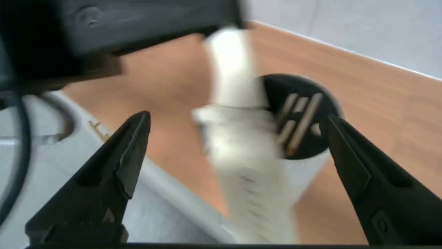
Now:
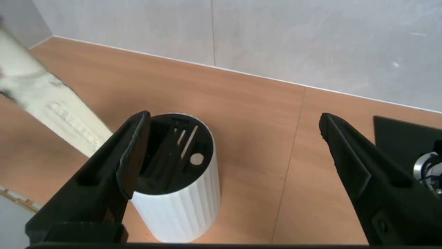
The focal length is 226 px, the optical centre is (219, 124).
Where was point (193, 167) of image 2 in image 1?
[313, 137]
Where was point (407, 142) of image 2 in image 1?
out of view
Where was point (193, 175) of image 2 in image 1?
[314, 147]
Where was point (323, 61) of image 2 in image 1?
out of view
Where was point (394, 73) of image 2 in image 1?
out of view
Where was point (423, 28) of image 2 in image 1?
out of view
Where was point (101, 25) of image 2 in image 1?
out of view
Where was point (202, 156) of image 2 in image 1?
[325, 128]
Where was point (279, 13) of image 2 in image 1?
out of view
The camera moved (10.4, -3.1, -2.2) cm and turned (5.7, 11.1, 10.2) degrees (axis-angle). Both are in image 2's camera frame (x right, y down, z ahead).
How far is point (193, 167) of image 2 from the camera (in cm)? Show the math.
Same point in image 1: (313, 137)
Lens distortion: small
Corrected for the turn = (313, 137) rotated by (-5.7, -11.1, -10.2) degrees = (268, 146)
Parallax in x = 268 - 193 = 75 px
Pixels from centre = 268 - 219 = 49 px
Depth = (focal length · move right - pixels from centre · move ahead) / parallax = (226 · 10.4 - 49 · (-2.2)) / 75 = (2350.4 - (-107.8)) / 75 = 2458.2 / 75 = 32.8 cm
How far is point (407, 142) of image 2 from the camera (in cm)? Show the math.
Same point in image 1: out of view, so can't triangulate
Estimated depth ≈ 57.7 cm
